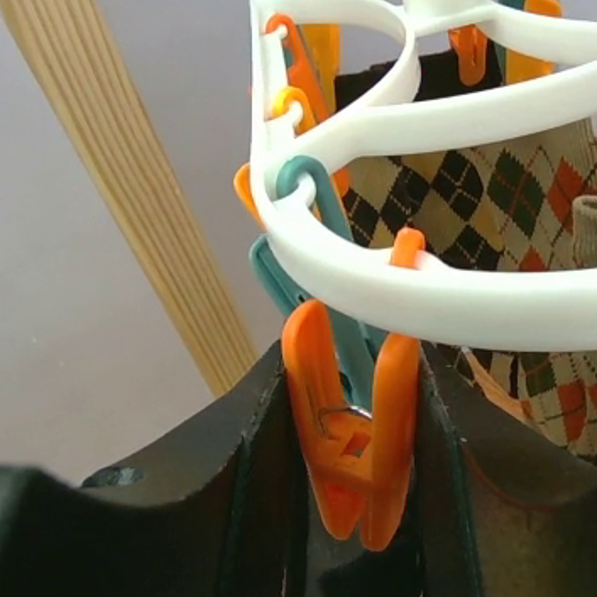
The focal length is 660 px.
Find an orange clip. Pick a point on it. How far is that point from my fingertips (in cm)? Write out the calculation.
Where the fingertips would meet: pixel (354, 364), depth ≈ 14.9 cm
Orange clip: pixel (357, 455), depth ≈ 11.9 cm
Forward = object depth - fingertip depth = 11.9 - 14.9 = -3.0 cm
Right of the fingertips ≈ 0.1 cm
Down from the fingertips ≈ 1.3 cm
Straight-line distance = √(forward² + right² + down²) = √((-3.0)² + 0.1² + 1.3²) = 3.3 cm
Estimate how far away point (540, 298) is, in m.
0.088
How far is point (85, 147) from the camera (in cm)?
37.6
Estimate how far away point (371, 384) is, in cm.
13.6
